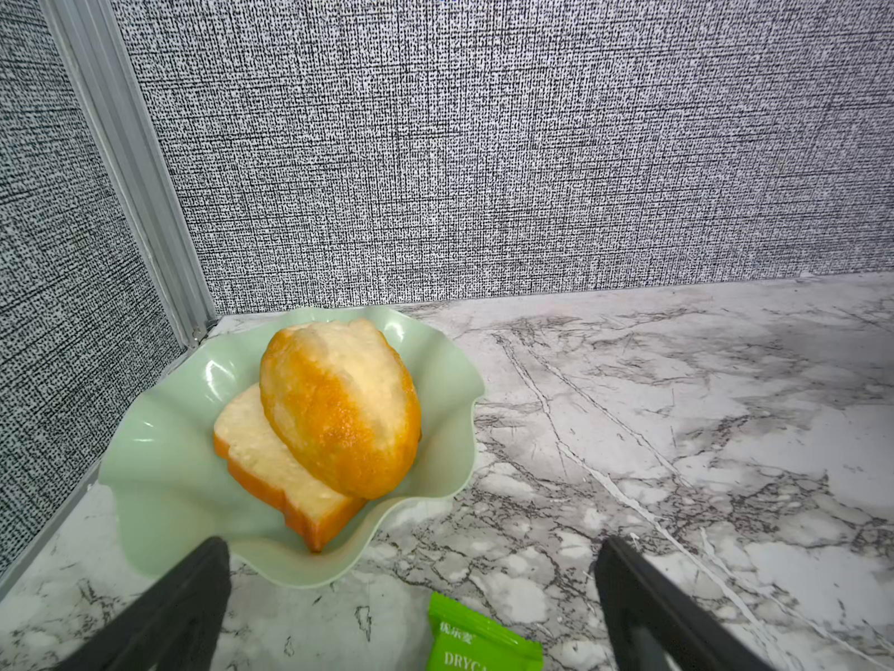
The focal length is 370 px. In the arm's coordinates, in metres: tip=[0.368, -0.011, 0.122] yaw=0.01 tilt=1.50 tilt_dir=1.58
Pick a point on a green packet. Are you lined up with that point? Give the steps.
Green packet: pixel (480, 642)
Going straight down, the gripper lands: below the picture
Gap right in the picture ≈ 0.030 m
Gap up in the picture ≈ 0.021 m
Picture right, in the arm's axes = (cos(yaw), sin(yaw)) = (cos(0.01), sin(0.01)) = (1.000, 0.010)
Picture up, in the arm's axes = (-sin(yaw), cos(yaw)) = (-0.010, 1.000)
Move = gap right * picture right + gap up * picture up = 0.030 * (1.000, 0.010) + 0.021 * (-0.010, 1.000) = (0.030, 0.021) m
Goal = tip + move = (0.368, -0.011) + (0.030, 0.021) = (0.398, 0.010) m
Distance to move = sqrt(0.030^2 + 0.021^2) = 0.037 m
Lined up (within 0.02 m)? 0.037 >= 0.02, so no
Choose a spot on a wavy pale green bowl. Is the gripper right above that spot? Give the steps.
Wavy pale green bowl: pixel (159, 464)
Going straight down, the gripper lands: below the picture
Gap right in the picture ≈ -0.148 m
Gap up in the picture ≈ 0.100 m
Picture right, in the arm's axes = (cos(yaw), sin(yaw)) = (cos(0.01), sin(0.01)) = (1.000, 0.010)
Picture up, in the arm's axes = (-sin(yaw), cos(yaw)) = (-0.010, 1.000)
Move = gap right * picture right + gap up * picture up = -0.148 * (1.000, 0.010) + 0.100 * (-0.010, 1.000) = (-0.149, 0.099) m
Goal = tip + move = (0.368, -0.011) + (-0.149, 0.099) = (0.219, 0.088) m
Distance to move = sqrt((-0.149)^2 + 0.099^2) = 0.179 m
Lined up (within 0.02 m)? 0.179 >= 0.02, so no
